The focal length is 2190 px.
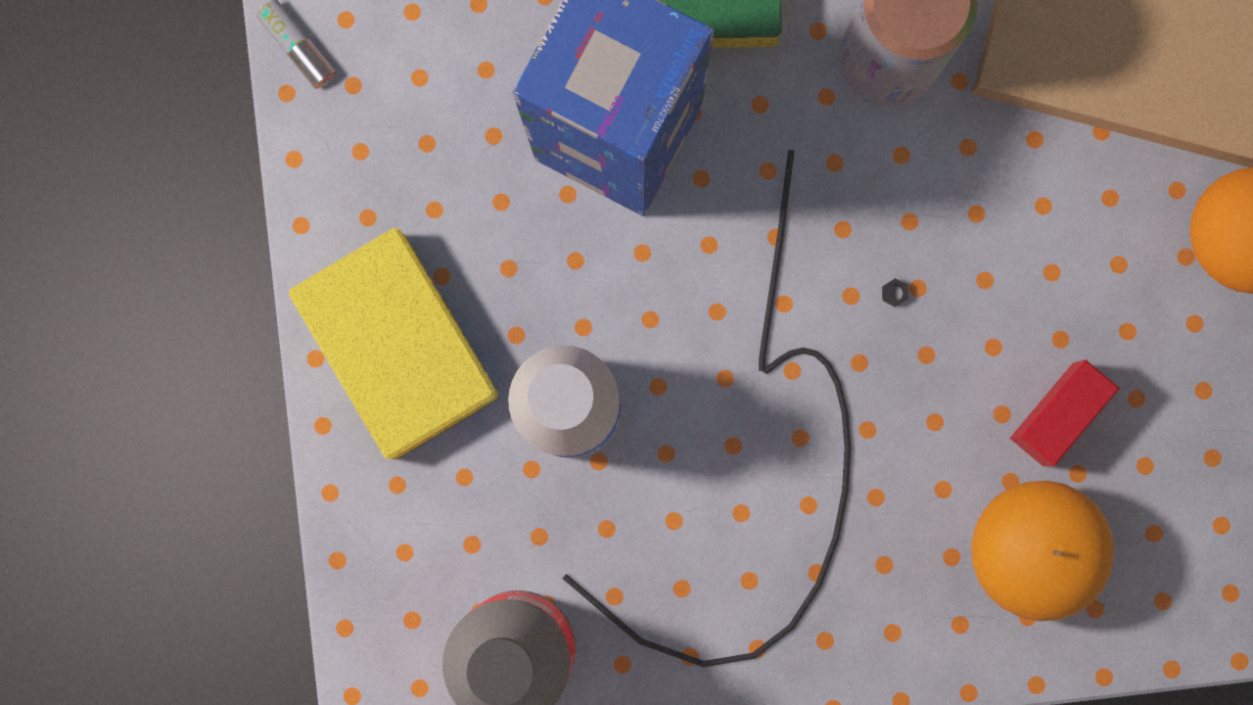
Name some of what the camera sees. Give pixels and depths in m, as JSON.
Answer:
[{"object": "battery", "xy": [296, 44], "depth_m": 1.140}, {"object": "bottle", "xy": [565, 401], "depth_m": 0.999}]

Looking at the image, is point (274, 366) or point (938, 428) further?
point (274, 366)

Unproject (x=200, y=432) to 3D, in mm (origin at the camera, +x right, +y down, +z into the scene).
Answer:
(-384, 72, 1972)

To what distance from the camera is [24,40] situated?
199.5 centimetres

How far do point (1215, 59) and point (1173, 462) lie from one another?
0.21 meters

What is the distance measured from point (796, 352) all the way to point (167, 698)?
3.306 ft

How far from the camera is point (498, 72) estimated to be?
1.15 metres

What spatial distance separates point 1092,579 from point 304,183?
1.481 ft

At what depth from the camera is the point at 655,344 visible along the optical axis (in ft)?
3.75

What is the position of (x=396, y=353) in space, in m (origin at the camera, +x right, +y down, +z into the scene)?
(-0.116, 0.001, 1.111)

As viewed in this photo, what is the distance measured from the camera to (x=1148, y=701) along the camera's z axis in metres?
1.95

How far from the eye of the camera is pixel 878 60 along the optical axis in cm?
105.1

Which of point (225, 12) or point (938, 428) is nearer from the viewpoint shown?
point (938, 428)

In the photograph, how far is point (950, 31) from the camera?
3.337ft

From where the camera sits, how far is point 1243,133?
112.4 cm

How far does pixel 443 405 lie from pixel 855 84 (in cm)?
26.9

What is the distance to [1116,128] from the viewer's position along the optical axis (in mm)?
1139

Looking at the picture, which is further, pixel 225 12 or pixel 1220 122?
pixel 225 12
